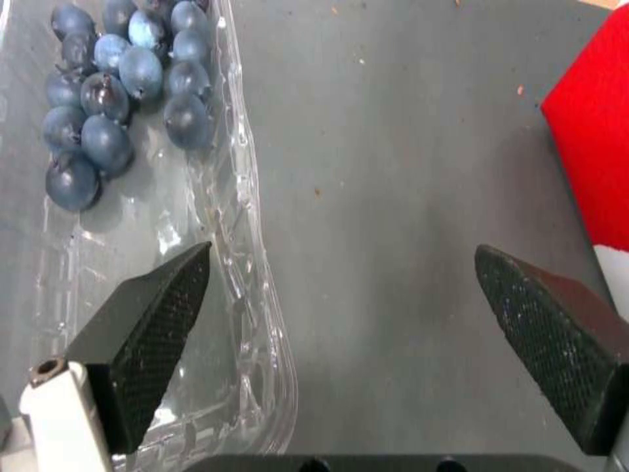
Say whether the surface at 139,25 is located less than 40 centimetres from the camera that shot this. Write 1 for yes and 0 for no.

1

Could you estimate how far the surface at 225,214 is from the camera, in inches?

6.0 inches

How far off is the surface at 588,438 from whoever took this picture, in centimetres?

7.4 centimetres

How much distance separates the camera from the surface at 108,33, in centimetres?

16.9 centimetres

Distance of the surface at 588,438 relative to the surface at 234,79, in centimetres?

18.5 centimetres

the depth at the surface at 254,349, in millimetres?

132 millimetres

